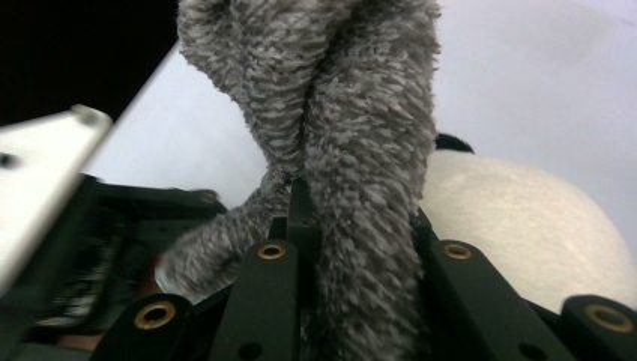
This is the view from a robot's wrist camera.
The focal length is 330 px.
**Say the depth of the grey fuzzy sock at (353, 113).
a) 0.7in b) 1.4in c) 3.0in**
c) 3.0in

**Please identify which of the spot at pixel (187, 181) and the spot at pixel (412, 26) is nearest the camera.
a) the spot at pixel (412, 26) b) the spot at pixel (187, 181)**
a) the spot at pixel (412, 26)

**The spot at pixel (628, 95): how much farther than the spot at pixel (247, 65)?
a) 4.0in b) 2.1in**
a) 4.0in

